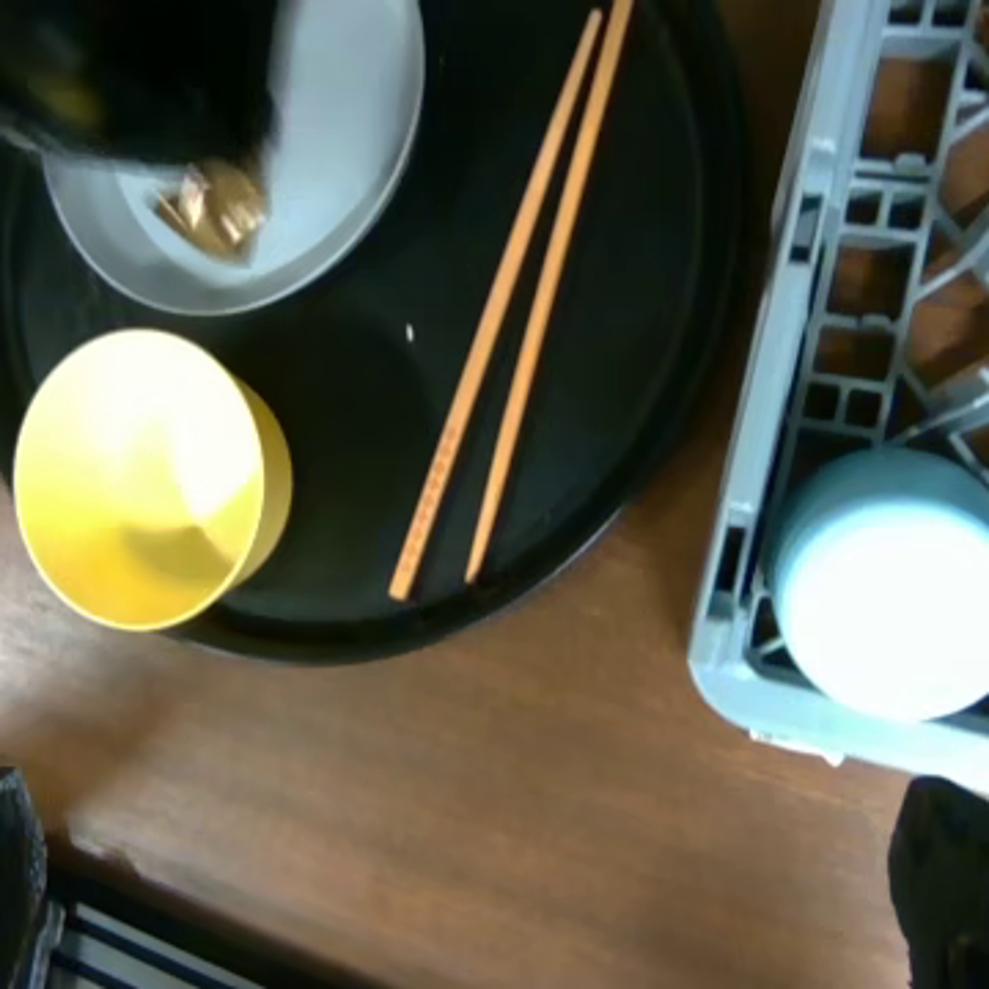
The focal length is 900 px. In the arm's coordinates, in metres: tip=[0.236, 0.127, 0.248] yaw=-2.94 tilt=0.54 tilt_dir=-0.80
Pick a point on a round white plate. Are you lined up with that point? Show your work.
Round white plate: at (347, 56)
Where the gripper would land: (672, 595)
Error right in the picture ≈ -0.132 m
Error up in the picture ≈ 0.224 m
Picture right, in the arm's axes = (cos(yaw), sin(yaw)) = (cos(-2.94), sin(-2.94)) = (-0.980, -0.200)
Picture up, in the arm's axes = (-sin(yaw), cos(yaw)) = (0.200, -0.980)
Move = error right × picture right + error up × picture up = -0.132 × (-0.980, -0.200) + 0.224 × (0.200, -0.980) = (0.174, -0.193) m
Goal = tip + move = (0.236, 0.127) + (0.174, -0.193) = (0.410, -0.066) m
Distance to move = √(0.174² + (-0.193)²) = 0.260 m
Lined up (within 0.02 m)? 0.260 ≥ 0.02, so no
